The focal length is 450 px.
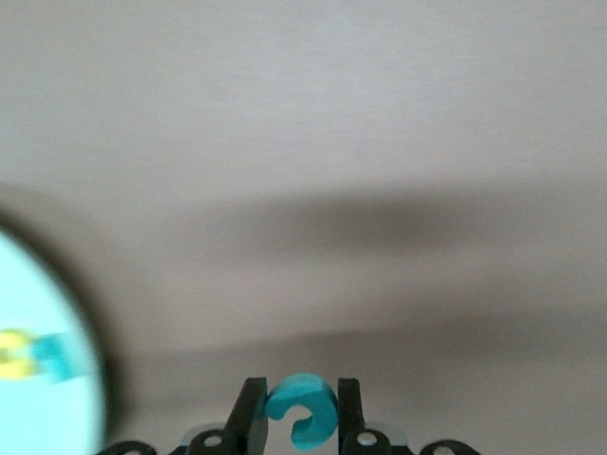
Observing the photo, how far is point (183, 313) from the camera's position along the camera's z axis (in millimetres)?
229

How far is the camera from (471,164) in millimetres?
201

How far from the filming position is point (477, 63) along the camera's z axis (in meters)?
0.192

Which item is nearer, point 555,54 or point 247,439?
point 247,439

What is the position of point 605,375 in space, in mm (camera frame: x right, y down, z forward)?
(148, 73, 211)

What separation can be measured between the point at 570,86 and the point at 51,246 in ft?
0.835

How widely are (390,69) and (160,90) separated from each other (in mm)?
105

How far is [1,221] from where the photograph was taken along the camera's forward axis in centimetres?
23.1

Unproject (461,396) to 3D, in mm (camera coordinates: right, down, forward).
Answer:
(80, 85, 221)

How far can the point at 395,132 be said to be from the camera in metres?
0.202

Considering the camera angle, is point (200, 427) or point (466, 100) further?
point (200, 427)

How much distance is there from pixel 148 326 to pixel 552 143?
212 mm

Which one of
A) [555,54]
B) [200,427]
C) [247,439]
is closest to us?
[247,439]

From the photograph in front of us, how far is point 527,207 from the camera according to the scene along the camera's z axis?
0.660 ft

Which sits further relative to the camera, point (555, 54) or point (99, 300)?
point (99, 300)

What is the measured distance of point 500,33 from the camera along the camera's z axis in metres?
0.189

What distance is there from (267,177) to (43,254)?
0.120 metres

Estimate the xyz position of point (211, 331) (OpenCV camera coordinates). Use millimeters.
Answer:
(-46, 52, 229)

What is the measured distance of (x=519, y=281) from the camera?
8.17 inches

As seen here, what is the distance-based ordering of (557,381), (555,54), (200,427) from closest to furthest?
(555,54) → (557,381) → (200,427)

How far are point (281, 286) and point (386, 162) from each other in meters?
0.078

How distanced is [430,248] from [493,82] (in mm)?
79

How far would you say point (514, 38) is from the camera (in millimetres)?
189
